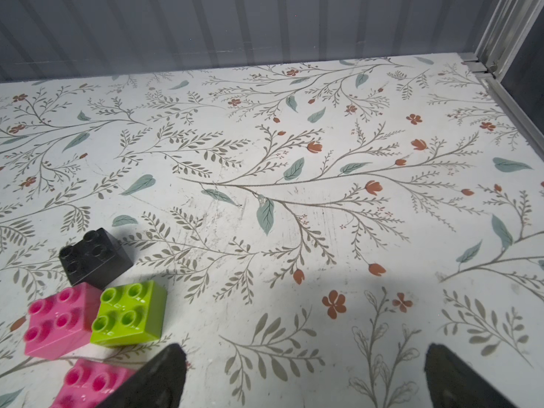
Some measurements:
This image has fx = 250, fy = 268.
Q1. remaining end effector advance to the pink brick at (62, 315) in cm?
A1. 4.6 cm ahead.

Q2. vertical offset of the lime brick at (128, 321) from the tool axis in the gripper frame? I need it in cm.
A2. Move the gripper 3.2 cm down.

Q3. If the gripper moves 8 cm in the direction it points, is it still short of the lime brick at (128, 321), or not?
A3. No

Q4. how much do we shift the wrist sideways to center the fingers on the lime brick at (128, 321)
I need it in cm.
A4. It comes to 11.0 cm left.

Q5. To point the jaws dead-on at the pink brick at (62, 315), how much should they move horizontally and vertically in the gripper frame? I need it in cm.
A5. It's 15.0 cm left and 2.9 cm down.

